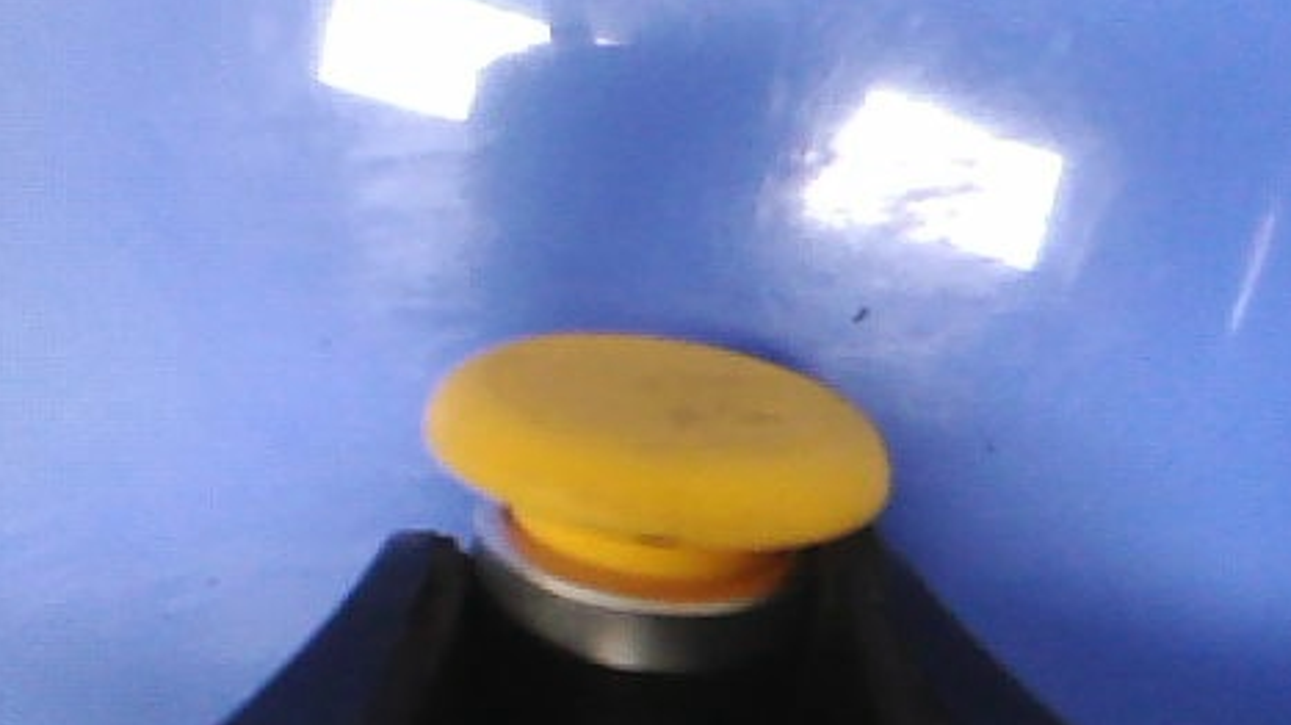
gripper opening for the button located at (656, 474) = 40 mm.
the button located at (656, 474) depth from viewpoint = 108 mm.
